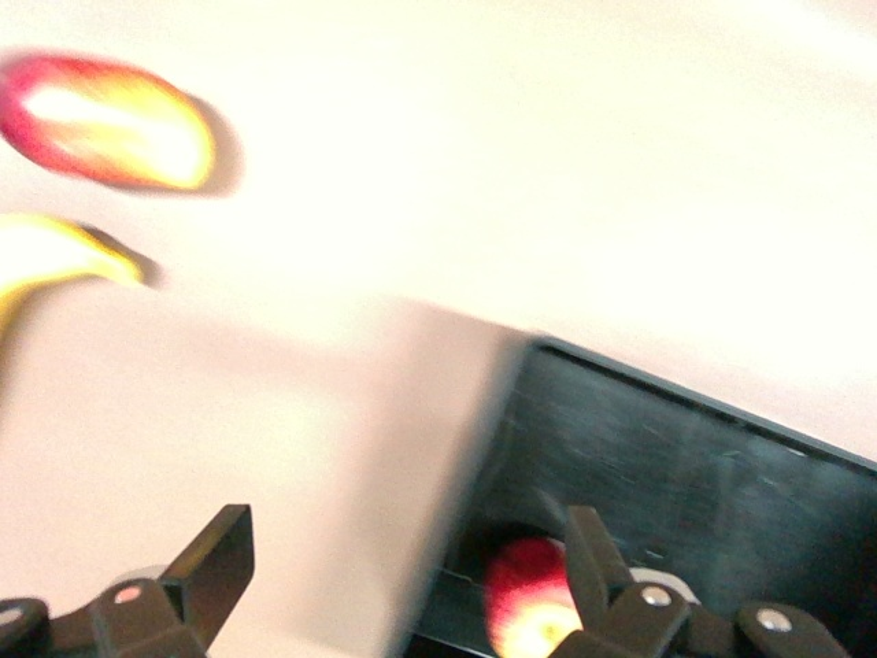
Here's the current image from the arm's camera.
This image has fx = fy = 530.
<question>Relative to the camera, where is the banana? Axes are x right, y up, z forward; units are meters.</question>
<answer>(-0.237, 0.046, 0.316)</answer>
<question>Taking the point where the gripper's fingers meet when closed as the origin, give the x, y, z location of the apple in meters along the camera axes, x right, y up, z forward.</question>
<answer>(0.057, -0.084, 0.127)</answer>
